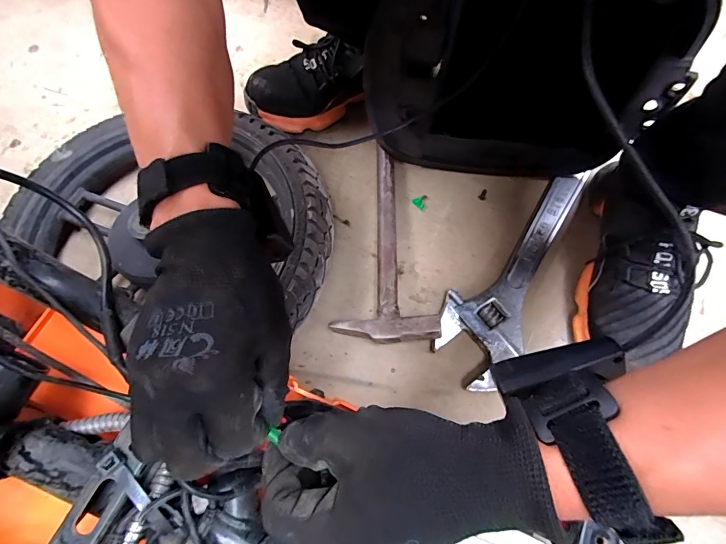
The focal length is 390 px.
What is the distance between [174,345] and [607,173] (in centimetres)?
50.1

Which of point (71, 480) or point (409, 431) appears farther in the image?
point (71, 480)

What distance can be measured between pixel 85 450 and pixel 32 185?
19.5 centimetres

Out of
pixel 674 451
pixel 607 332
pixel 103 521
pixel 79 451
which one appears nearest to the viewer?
pixel 674 451

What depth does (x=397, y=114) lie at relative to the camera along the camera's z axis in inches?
18.17

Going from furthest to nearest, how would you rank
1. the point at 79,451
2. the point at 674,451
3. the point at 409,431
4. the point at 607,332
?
the point at 607,332, the point at 79,451, the point at 409,431, the point at 674,451

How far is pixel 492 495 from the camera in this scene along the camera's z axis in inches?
6.42

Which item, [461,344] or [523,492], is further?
[461,344]

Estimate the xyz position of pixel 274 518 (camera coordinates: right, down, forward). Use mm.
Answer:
(-46, 127, 199)

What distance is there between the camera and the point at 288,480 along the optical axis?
21.7cm

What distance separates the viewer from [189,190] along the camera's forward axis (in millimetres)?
216

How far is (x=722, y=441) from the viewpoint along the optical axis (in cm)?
13.4

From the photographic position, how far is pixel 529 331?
1.436ft

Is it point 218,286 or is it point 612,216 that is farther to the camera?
point 612,216

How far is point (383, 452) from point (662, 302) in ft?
1.14

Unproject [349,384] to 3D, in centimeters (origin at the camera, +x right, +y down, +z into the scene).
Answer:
(-1.5, 12.4, 42.6)

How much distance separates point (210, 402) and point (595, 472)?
16.7 cm

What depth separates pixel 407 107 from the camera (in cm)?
45.6

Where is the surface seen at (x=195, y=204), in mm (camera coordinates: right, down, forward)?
(-93, -38, 215)

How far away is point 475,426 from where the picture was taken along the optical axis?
0.19 meters

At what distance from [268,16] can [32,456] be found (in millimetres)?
685

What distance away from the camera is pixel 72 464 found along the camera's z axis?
0.25 meters
